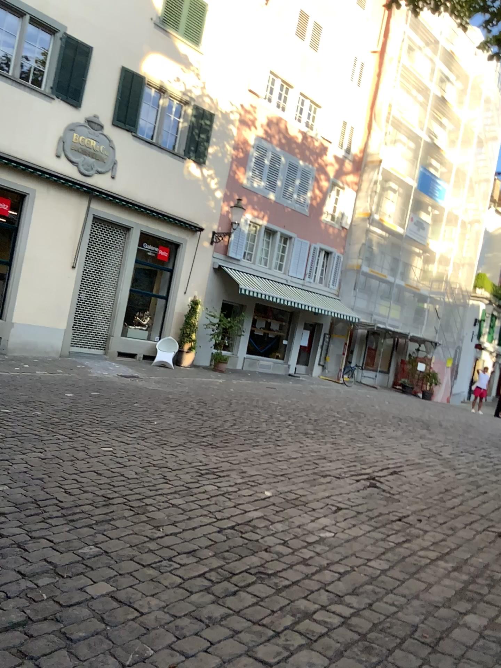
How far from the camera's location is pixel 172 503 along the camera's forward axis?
4.12 m

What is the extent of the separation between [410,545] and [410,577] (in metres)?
0.53

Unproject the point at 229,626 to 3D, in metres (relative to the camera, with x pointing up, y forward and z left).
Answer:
(-1.33, 2.47, 0.09)

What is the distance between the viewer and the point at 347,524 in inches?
160

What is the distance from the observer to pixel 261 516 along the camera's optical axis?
407 cm

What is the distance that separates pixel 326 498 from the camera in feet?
15.4

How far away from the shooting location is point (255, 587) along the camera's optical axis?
288 centimetres

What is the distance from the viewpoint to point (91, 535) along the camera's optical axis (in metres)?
3.33

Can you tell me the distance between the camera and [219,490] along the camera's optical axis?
4598mm

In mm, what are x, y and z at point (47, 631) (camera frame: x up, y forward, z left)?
(-1260, 2291, 838)

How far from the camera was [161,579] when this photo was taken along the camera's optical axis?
2.87m

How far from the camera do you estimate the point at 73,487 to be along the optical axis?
13.8ft

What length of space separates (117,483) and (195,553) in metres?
1.45

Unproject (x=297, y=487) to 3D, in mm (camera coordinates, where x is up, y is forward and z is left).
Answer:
(-1437, 4941, -427)
